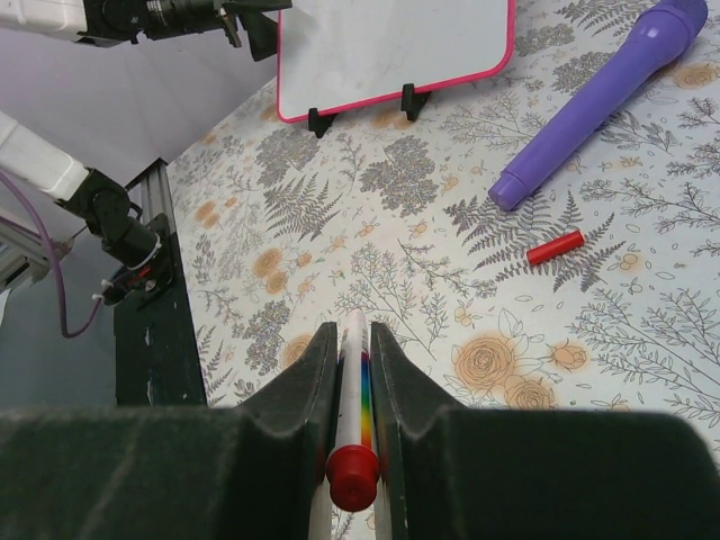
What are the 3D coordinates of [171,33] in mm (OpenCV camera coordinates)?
(-258, -330, 598)

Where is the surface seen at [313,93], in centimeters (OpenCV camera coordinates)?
(-6.6, -25.2, 61.3)

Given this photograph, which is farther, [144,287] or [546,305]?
[144,287]

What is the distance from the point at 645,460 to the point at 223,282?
0.535 meters

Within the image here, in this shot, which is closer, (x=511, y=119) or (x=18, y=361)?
(x=511, y=119)

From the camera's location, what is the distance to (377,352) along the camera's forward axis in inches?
4.63

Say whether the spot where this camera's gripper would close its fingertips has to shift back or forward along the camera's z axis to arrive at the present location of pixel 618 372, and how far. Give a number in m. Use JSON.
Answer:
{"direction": "forward", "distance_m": 0.120}

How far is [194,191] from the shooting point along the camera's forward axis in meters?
0.727

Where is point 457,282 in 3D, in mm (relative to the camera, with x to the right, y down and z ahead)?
(80, 7, 366)

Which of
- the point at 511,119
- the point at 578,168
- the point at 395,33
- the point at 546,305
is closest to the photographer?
the point at 546,305

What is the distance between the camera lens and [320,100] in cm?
60.4

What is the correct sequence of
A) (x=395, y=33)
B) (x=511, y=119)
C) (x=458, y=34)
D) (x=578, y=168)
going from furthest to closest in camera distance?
(x=395, y=33) > (x=458, y=34) > (x=511, y=119) > (x=578, y=168)

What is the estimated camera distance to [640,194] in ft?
1.077

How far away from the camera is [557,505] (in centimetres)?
3.0

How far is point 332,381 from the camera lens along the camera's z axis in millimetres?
100

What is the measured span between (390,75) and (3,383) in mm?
738

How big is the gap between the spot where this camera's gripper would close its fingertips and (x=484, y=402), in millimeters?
186

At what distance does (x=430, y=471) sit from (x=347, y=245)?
417 mm

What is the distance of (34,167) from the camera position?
20.27 inches

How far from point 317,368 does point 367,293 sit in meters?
0.306

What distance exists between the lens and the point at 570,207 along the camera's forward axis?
0.352 meters

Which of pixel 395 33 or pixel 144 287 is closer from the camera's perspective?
pixel 395 33

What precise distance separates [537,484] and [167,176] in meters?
0.908

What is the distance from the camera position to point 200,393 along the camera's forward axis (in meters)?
0.447

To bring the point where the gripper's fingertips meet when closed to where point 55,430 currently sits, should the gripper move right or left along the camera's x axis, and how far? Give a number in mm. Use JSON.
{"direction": "left", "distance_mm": 22}

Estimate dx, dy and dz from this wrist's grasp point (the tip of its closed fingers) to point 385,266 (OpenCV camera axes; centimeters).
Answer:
(2.5, -2.8, 26.7)

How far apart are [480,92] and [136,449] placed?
531 millimetres
